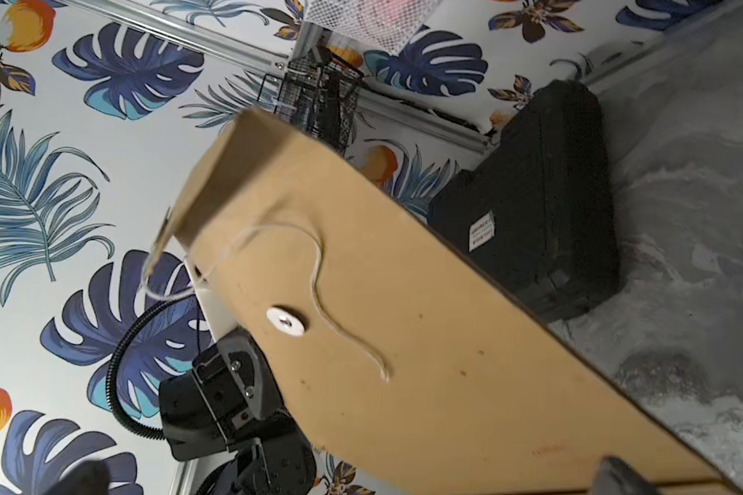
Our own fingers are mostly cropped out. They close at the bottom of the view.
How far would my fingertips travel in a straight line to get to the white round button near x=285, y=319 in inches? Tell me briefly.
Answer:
I'd put it at 9.7 in.
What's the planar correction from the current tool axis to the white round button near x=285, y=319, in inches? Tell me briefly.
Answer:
You'd move 1.9 in left and 4.9 in down.
